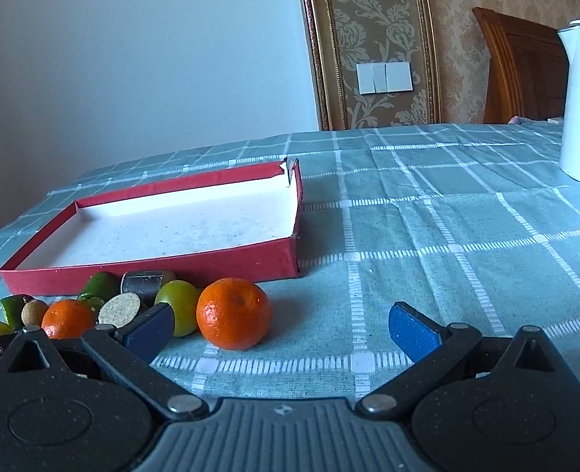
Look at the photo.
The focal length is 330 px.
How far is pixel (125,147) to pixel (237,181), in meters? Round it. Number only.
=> 0.67
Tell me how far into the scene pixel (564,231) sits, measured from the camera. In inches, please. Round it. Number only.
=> 9
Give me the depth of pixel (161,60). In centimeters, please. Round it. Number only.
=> 79
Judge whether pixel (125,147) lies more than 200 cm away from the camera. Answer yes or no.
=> No
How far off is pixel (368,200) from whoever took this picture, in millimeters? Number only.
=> 354
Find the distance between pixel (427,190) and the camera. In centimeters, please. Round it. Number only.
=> 36
